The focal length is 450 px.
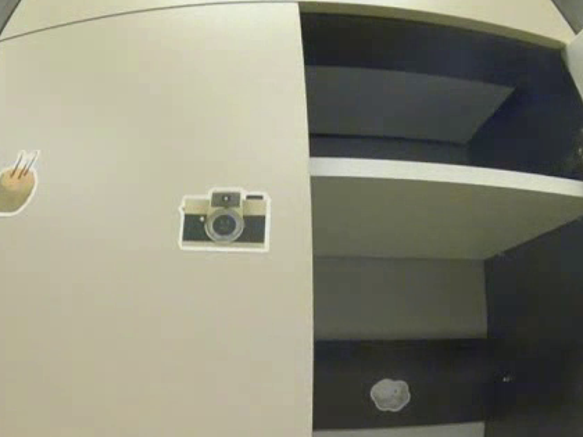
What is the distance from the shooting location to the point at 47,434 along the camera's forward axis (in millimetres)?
189

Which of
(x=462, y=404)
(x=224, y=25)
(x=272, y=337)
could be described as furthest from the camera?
(x=462, y=404)

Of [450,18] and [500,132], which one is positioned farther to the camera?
[500,132]

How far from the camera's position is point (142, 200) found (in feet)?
0.805

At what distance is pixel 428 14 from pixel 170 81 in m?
0.230

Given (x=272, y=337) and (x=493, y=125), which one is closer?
(x=272, y=337)

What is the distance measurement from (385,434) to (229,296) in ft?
1.073

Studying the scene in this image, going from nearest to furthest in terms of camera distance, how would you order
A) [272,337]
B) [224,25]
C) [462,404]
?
[272,337] < [224,25] < [462,404]

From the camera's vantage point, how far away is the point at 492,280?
483 mm

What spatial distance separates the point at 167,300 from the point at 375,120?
1.326 ft

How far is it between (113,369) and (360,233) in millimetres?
275

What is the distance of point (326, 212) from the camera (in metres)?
0.367

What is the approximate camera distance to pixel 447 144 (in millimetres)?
583

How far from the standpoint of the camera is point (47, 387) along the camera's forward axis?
20.1 centimetres

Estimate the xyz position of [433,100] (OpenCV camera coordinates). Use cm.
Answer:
(16.3, -16.0, 48.0)

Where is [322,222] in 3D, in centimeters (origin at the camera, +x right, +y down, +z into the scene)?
(2.8, 0.4, 39.1)

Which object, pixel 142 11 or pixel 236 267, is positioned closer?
pixel 236 267

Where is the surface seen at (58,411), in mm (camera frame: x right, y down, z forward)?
(-127, 115, 195)

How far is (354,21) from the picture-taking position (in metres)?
0.353

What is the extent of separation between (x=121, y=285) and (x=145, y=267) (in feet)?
0.057

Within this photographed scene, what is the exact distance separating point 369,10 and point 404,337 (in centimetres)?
38.0

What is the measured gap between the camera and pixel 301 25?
35.8 centimetres

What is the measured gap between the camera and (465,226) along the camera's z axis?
0.388 m
